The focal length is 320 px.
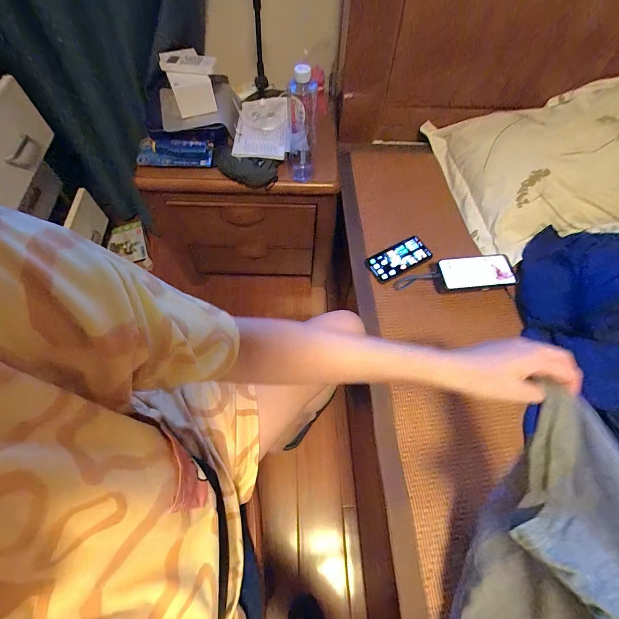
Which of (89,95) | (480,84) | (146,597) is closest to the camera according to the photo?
(146,597)

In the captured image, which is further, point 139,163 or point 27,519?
point 139,163

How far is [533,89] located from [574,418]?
37.46 inches

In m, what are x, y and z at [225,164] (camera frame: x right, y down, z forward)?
(-0.203, -0.352, 0.770)

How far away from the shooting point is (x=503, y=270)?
695 mm

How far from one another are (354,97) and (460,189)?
38.6 centimetres

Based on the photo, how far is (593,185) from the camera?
2.483 ft

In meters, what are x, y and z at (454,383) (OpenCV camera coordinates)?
(0.156, 0.080, 0.342)

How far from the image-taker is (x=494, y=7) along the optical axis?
680 mm

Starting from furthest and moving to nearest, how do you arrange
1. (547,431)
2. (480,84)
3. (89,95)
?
(480,84), (89,95), (547,431)

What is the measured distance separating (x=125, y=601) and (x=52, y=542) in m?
0.100

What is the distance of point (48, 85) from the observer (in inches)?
28.97

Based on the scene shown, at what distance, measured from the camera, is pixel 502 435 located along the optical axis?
58.0 centimetres

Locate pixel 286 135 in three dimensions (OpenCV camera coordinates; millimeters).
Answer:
(-57, -426, 774)

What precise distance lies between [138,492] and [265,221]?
78.6 centimetres

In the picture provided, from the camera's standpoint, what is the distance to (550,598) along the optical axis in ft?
1.150

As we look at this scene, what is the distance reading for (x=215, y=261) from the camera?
109.2cm

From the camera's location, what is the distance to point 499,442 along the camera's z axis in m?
0.573

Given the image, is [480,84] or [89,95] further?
[480,84]

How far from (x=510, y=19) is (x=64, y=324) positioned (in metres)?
1.033

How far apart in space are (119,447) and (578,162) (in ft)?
3.438

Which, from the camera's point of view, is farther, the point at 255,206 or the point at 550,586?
the point at 255,206

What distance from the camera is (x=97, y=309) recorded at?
187 millimetres
